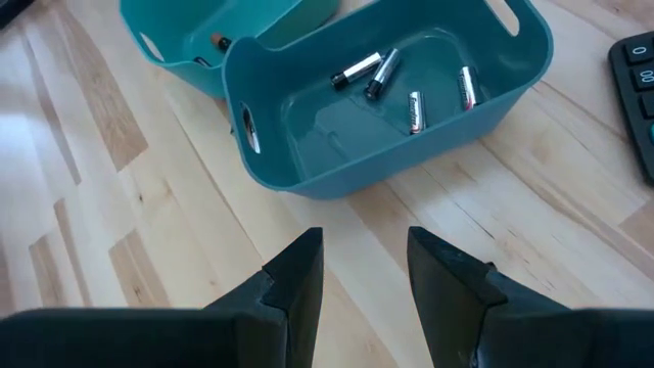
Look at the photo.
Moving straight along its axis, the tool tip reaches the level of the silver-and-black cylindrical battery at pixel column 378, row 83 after 0.204 metres.
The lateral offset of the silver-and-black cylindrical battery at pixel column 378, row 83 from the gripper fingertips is 0.031 metres to the right.
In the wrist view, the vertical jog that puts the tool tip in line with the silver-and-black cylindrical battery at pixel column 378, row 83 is 0.039 metres up.
